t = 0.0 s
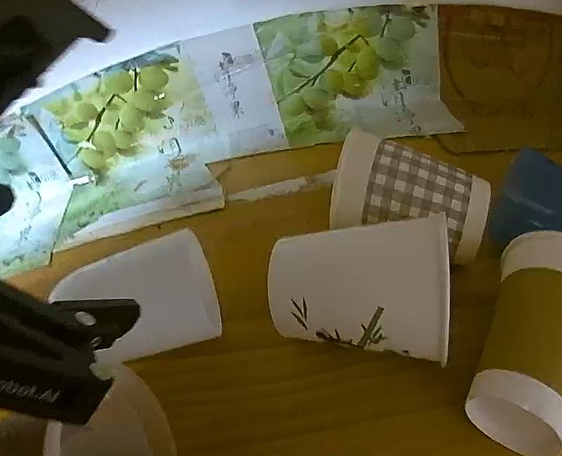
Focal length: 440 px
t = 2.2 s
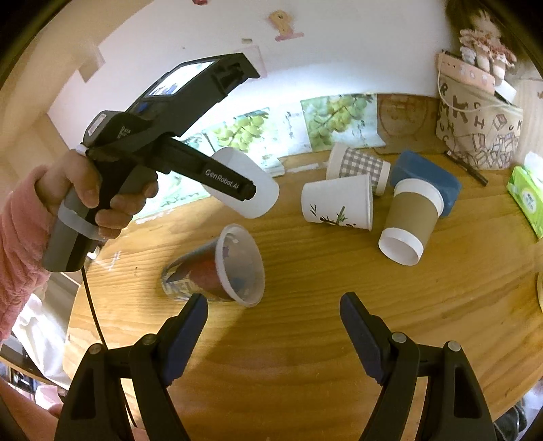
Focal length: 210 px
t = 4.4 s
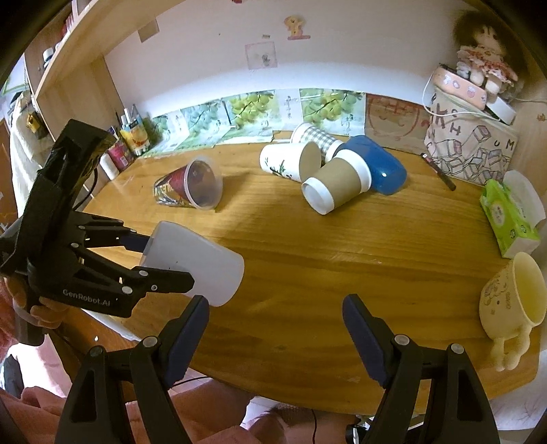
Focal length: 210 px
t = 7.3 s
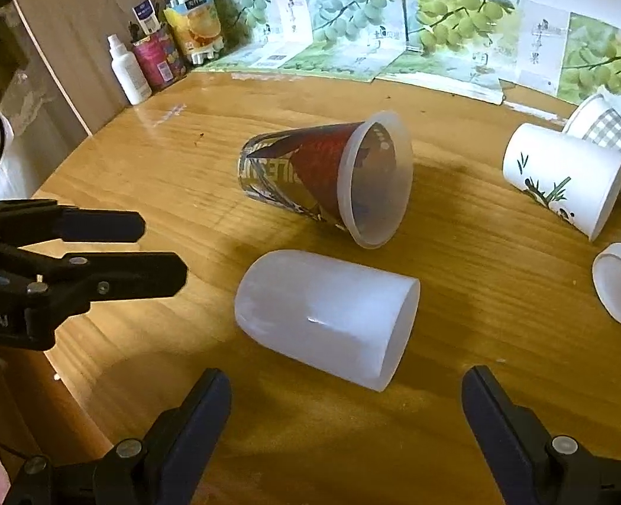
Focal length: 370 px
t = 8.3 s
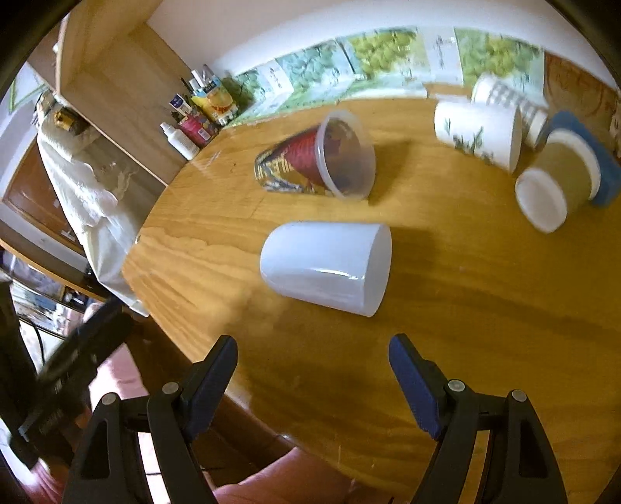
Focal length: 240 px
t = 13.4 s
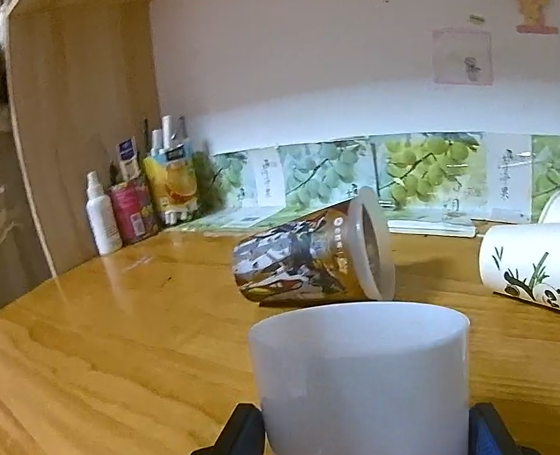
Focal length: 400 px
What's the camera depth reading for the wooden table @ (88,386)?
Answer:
Depth: 265 mm.
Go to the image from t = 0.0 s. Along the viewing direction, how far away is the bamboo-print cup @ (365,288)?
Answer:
Looks like 185 mm.
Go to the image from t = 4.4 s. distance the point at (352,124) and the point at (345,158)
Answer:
I'd say 262 mm.
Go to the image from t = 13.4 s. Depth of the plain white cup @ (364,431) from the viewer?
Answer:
It's roughly 79 mm from the lens.
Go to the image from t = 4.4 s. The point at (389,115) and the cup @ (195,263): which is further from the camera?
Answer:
The point at (389,115) lies farther out.
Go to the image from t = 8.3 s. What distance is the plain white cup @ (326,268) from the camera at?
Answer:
Roughly 148 mm.
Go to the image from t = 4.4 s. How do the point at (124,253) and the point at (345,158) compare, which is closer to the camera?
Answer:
That would be the point at (345,158).
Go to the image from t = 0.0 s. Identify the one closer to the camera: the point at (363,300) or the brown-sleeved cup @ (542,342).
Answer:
The brown-sleeved cup @ (542,342) is in front.
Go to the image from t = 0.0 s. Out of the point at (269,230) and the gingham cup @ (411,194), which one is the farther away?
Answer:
My answer is the point at (269,230).
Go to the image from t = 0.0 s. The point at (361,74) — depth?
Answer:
I'd say 368 mm.
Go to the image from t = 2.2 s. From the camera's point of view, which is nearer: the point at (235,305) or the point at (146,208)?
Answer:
The point at (235,305) is nearer.
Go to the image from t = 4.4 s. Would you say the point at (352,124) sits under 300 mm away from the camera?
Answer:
No.
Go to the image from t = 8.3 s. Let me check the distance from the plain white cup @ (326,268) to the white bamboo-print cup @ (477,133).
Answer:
Looks like 182 mm.
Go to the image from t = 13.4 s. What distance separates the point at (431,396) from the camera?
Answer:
Depth: 80 mm.
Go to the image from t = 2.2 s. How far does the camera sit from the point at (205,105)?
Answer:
About 114 mm from the camera.
